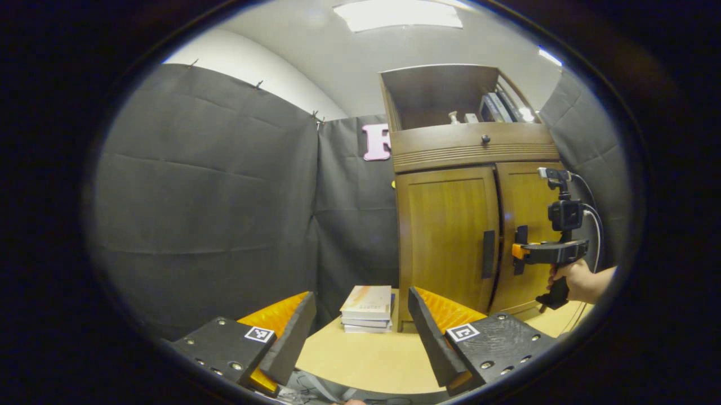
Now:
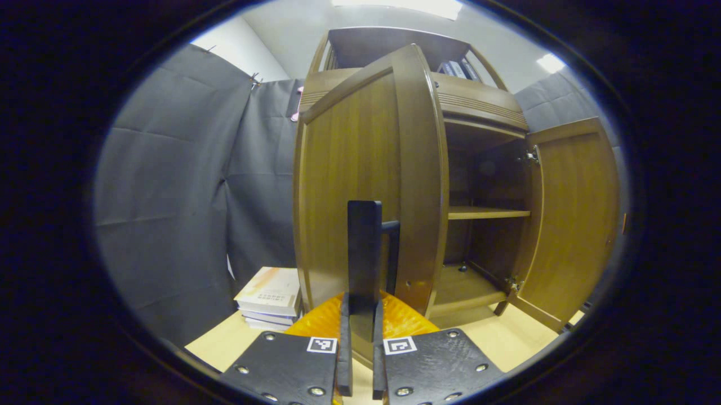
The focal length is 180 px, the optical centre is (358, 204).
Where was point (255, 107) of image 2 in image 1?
[328, 148]
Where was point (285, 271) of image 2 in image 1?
[376, 288]
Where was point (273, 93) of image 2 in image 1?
[340, 133]
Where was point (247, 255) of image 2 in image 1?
[335, 277]
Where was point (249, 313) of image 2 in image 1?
[349, 320]
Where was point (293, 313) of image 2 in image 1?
[387, 317]
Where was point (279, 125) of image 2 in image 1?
[354, 165]
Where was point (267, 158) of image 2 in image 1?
[350, 195]
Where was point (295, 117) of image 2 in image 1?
[367, 157]
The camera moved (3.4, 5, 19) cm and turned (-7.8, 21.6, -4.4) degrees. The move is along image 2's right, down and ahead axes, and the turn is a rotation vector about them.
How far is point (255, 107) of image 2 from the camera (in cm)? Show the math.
In image 1: (328, 148)
Lens distortion: too large to triangulate
Depth ≈ 89.7 cm
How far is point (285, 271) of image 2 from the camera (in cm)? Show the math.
In image 1: (376, 288)
Lens distortion: too large to triangulate
Depth ≈ 62.3 cm
